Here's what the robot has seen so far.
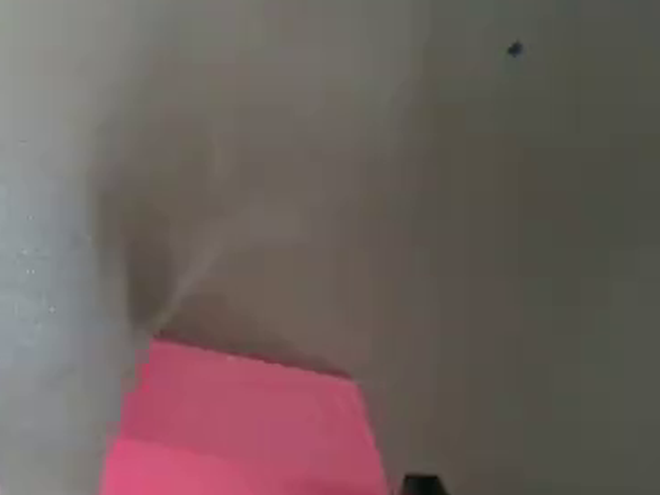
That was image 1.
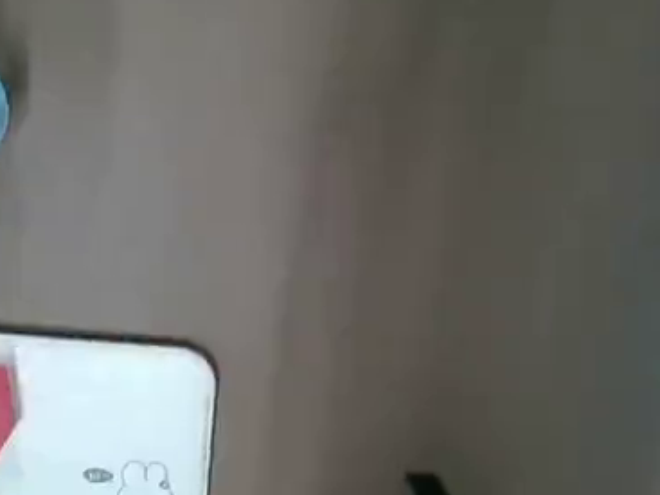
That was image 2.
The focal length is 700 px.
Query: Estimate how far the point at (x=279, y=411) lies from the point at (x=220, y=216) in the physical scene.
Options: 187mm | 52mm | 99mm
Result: 187mm
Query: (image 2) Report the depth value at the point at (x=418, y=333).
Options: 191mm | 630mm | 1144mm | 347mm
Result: 630mm
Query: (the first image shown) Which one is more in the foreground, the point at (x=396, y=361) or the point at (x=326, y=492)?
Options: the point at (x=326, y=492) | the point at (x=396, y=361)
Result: the point at (x=326, y=492)
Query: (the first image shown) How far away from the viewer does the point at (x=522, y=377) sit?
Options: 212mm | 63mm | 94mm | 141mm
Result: 212mm
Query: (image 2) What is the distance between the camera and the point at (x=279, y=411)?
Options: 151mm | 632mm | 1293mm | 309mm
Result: 632mm
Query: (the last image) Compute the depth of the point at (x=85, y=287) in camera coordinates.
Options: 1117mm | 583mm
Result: 583mm
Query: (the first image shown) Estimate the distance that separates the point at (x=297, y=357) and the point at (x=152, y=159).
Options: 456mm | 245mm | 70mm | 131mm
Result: 70mm
